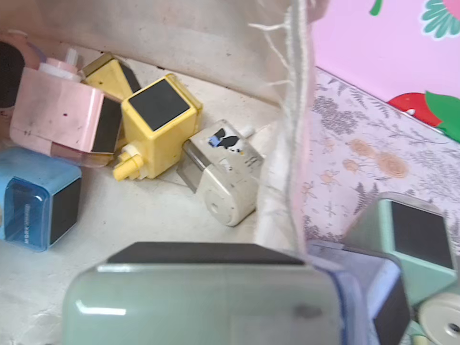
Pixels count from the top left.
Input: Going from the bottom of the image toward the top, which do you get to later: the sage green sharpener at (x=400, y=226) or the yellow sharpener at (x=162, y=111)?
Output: The yellow sharpener
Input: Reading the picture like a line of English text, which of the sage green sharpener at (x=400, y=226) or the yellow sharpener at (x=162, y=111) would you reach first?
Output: The yellow sharpener
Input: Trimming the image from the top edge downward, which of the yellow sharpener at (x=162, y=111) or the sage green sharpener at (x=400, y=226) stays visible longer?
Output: The sage green sharpener
